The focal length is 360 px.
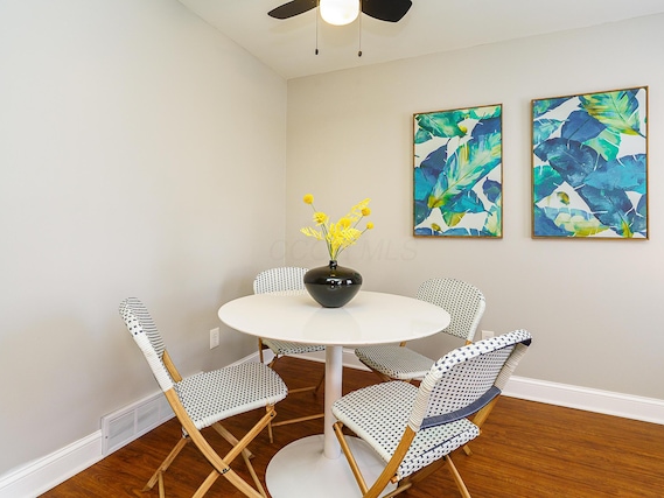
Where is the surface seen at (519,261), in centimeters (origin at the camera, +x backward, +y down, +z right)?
(-245, 9, 131)

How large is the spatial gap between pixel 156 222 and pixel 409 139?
1.88 meters

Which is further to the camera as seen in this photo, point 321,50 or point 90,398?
point 321,50

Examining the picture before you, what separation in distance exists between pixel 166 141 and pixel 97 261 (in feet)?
2.58

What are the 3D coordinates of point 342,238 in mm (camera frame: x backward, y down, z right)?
(-1765, -52, 54)

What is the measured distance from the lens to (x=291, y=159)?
3.22 m

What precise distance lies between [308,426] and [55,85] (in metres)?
2.09

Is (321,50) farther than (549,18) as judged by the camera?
Yes

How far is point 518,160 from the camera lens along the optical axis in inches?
95.2

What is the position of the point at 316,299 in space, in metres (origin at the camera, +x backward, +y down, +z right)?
(-1.75, 0.25, -0.07)

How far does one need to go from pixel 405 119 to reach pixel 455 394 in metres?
2.26

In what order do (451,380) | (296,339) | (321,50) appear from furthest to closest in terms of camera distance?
(321,50)
(296,339)
(451,380)

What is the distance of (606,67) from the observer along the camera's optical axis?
2198 mm

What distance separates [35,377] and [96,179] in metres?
0.91

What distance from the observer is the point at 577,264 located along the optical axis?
2.30 metres

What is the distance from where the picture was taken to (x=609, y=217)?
2182 millimetres

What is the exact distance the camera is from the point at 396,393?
148cm

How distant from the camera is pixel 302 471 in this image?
5.38 feet

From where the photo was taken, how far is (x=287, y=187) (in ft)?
10.6

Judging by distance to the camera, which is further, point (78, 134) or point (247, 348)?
point (247, 348)

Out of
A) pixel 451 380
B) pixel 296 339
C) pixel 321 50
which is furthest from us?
pixel 321 50

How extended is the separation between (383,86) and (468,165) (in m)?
0.95

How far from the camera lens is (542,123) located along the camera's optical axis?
233 centimetres
